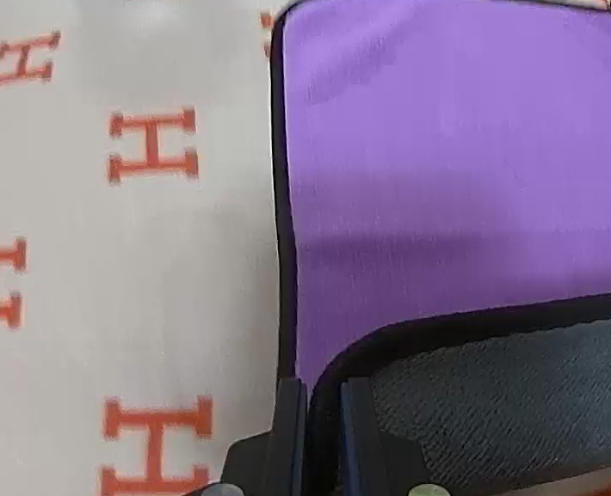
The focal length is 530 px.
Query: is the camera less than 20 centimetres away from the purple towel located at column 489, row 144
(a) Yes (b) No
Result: (b) No
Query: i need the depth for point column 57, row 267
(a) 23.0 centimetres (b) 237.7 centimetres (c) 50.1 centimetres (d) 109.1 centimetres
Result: (a) 23.0 centimetres
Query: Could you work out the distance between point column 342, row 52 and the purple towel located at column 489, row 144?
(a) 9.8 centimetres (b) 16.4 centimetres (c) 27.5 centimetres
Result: (a) 9.8 centimetres
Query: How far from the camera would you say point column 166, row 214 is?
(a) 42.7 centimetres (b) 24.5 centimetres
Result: (b) 24.5 centimetres
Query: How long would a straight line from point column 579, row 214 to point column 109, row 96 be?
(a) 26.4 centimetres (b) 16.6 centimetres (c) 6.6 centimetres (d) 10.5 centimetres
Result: (a) 26.4 centimetres
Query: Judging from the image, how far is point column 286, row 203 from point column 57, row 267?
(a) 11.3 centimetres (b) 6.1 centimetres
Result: (a) 11.3 centimetres
